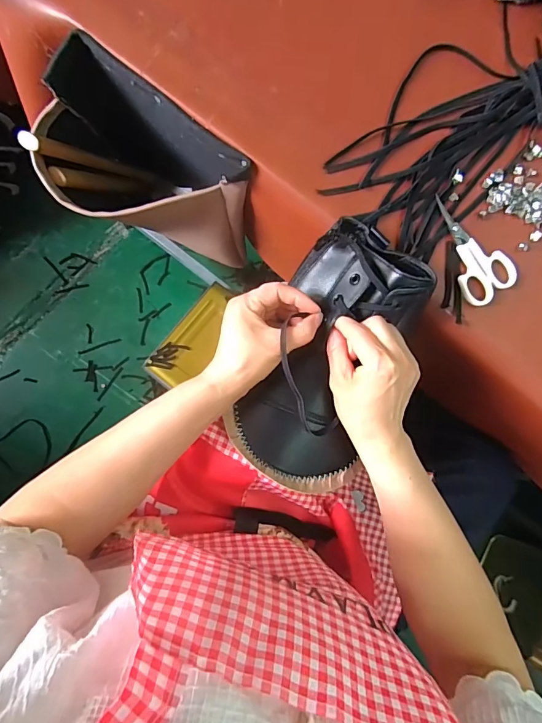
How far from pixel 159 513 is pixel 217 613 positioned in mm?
216

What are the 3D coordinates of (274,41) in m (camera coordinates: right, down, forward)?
(0.003, -0.315, 0.417)

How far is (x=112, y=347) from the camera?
3.535 feet

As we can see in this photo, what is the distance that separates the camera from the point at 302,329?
0.38m

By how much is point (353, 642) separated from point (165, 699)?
115 millimetres

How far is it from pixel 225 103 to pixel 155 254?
736 millimetres

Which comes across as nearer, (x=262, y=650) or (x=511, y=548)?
(x=262, y=650)

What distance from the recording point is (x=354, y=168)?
42.3 centimetres

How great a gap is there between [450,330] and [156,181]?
45.0cm

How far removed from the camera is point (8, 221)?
1.00 metres

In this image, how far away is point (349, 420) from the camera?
378 mm

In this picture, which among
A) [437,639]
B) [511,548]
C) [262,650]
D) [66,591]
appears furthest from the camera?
[511,548]

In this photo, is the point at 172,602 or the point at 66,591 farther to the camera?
the point at 66,591

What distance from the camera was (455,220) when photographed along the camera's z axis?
433mm

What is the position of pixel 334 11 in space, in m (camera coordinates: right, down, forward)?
(0.064, -0.353, 0.428)

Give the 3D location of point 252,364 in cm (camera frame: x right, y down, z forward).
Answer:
(-1.6, 0.2, 37.0)

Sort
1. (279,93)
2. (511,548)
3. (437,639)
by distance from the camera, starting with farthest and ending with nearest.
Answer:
(511,548) > (279,93) > (437,639)

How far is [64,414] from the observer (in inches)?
41.18

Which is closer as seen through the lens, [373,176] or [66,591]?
[66,591]

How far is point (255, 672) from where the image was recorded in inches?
7.92

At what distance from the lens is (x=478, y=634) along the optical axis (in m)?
0.34

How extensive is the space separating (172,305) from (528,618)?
1.14 m

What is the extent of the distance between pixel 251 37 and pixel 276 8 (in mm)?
42
